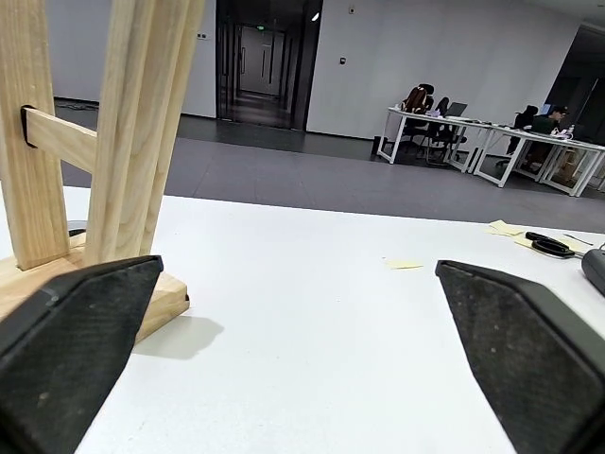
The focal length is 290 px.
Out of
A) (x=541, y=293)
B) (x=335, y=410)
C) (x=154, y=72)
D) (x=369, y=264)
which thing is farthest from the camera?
(x=369, y=264)

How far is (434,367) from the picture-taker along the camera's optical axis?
9.17 inches

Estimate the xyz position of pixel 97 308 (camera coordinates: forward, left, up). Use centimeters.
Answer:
(6.9, 4.9, -1.5)

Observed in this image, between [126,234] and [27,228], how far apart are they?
0.123 meters

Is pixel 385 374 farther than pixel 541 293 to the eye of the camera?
Yes

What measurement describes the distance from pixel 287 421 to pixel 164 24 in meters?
0.230

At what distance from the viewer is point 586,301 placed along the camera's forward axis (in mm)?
369

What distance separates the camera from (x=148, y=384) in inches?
7.39

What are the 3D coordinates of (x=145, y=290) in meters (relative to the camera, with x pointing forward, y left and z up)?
(0.089, 0.048, -0.014)

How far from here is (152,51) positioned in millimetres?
146

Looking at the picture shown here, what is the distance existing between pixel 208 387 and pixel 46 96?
243mm

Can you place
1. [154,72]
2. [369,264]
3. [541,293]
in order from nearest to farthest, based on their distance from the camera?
[541,293], [154,72], [369,264]

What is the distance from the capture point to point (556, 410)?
5.1 centimetres

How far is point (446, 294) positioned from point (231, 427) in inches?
5.98

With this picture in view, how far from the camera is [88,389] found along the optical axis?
0.210 ft

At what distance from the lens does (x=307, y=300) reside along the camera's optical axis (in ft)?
0.935

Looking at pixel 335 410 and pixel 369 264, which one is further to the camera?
pixel 369 264

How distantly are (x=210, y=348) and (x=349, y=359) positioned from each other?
10.8cm

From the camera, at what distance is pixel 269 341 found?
0.762ft

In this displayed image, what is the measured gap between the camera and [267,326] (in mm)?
246

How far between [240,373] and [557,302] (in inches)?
7.52

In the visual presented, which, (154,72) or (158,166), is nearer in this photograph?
(154,72)

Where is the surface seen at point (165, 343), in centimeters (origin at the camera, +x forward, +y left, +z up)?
(21.8, 10.2, -7.5)
